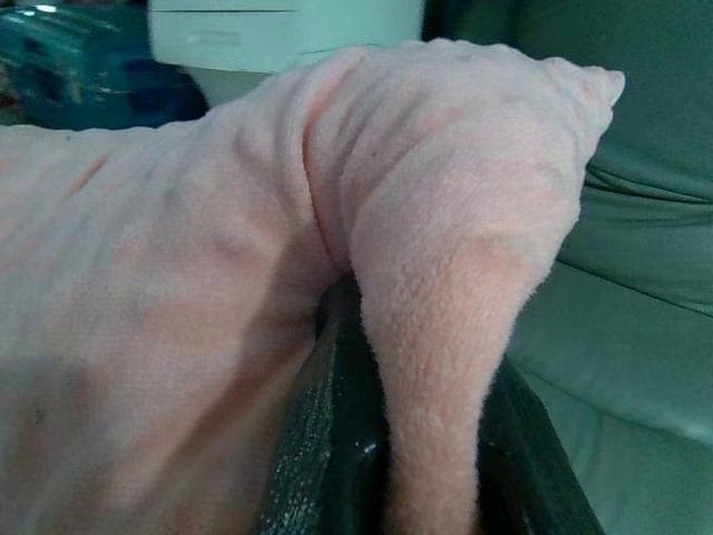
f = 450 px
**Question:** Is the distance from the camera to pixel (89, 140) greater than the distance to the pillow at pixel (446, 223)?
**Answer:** Yes.

